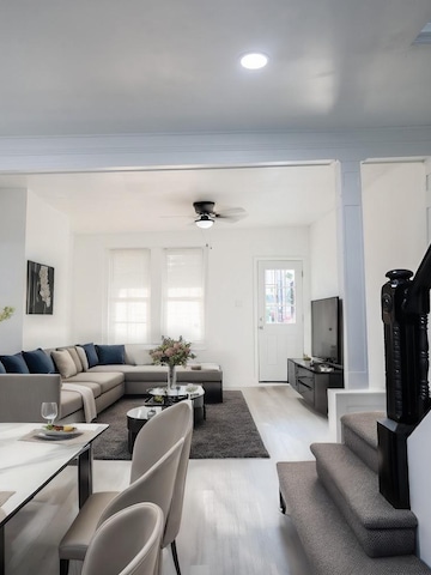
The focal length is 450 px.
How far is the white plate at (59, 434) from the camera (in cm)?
226.8
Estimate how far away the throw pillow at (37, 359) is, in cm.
510.9
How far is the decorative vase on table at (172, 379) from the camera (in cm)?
532.0
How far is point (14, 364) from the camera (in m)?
4.594
